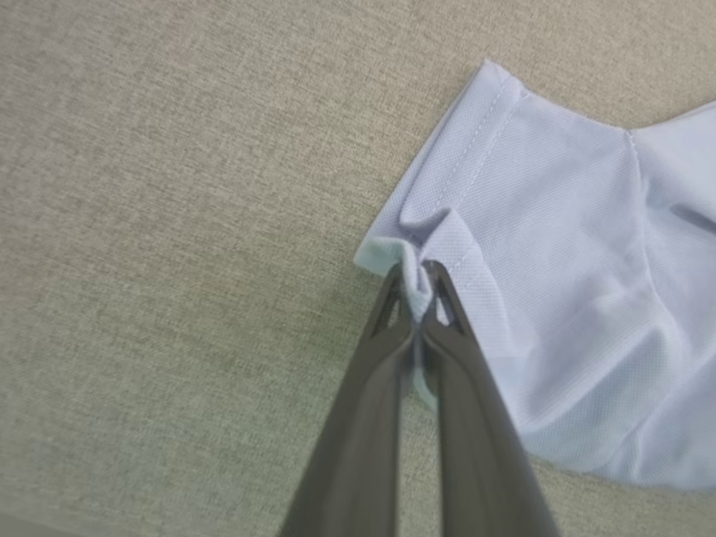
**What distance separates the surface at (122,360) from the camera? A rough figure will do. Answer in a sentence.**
The surface at (122,360) sits about 13 centimeters away.

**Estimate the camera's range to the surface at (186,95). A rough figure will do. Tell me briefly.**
Somewhere near 13 centimeters.

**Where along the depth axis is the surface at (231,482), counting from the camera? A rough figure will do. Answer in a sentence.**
I'd say 14 centimeters.

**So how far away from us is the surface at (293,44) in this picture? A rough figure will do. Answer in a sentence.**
The camera is 14 centimeters from the surface at (293,44).

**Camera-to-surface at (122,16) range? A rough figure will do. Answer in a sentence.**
It's 13 centimeters away.

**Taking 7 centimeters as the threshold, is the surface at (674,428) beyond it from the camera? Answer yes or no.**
yes

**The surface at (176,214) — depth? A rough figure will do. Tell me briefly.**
13 centimeters or so.

